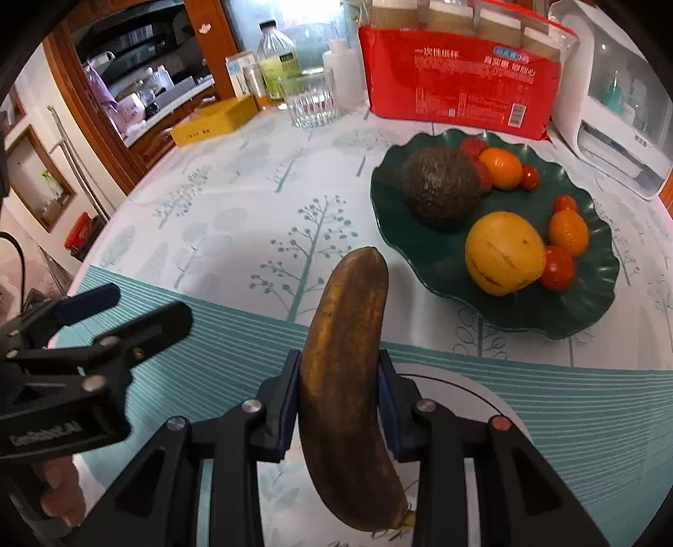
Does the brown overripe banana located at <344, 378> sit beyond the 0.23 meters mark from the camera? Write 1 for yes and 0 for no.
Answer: 0
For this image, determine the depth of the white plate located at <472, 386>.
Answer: 0.131 meters
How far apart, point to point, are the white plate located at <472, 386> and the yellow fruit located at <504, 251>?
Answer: 0.081 meters
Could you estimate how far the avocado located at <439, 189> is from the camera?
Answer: 0.148 meters
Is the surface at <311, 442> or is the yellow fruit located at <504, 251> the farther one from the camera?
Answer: The yellow fruit located at <504, 251>
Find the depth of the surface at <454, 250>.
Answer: 0.172 meters
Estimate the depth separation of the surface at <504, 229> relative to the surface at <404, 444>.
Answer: 0.056 meters
